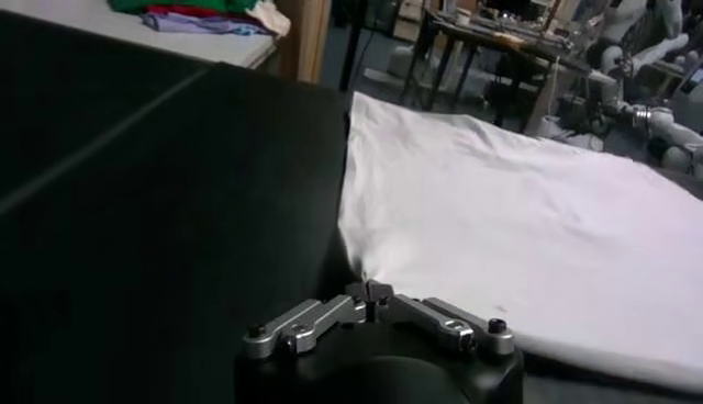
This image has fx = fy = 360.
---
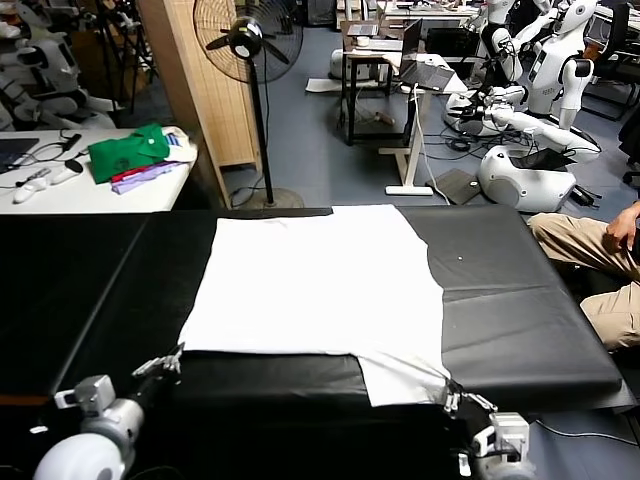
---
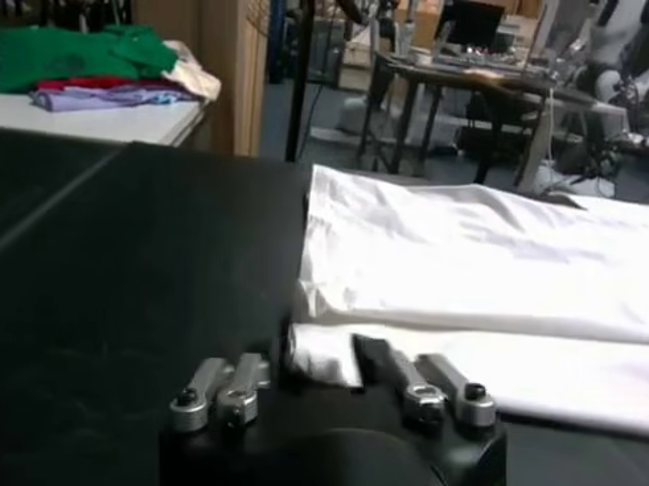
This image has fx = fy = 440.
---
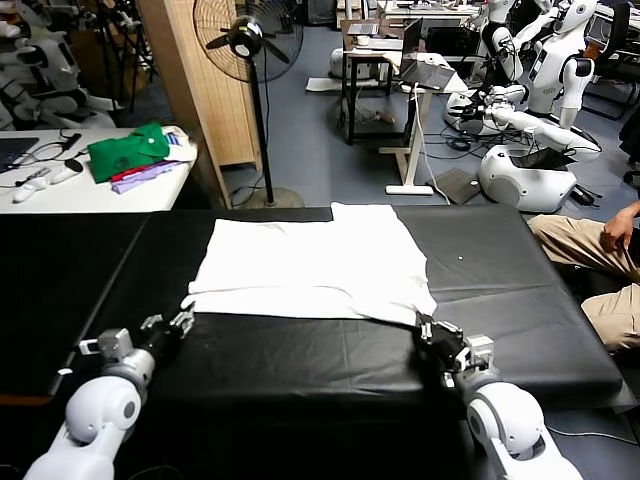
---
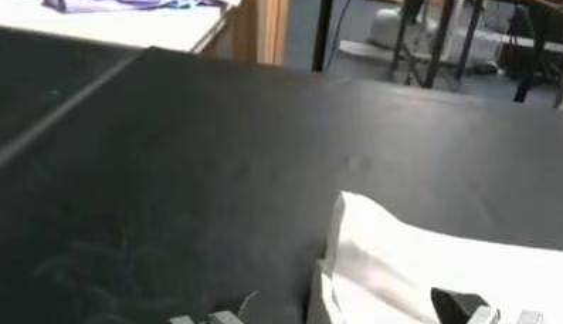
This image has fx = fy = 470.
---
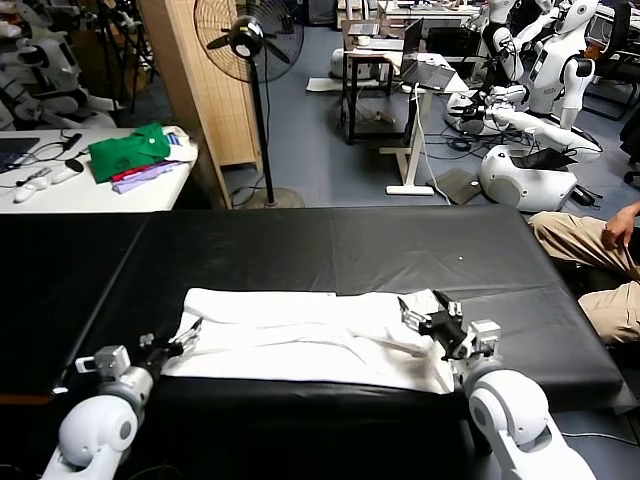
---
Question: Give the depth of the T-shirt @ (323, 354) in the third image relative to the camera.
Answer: 26.8 centimeters

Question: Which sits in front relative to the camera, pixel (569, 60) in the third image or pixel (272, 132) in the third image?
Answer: Pixel (569, 60) in the third image

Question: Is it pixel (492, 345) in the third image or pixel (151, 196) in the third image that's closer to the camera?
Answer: Pixel (492, 345) in the third image

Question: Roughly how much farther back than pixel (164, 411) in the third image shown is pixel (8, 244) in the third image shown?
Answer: 9.6 centimeters

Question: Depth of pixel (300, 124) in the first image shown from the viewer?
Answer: 48.1 centimeters

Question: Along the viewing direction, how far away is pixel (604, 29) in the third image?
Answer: 238.7 centimeters

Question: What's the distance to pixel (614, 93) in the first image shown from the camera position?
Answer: 237.5 centimeters

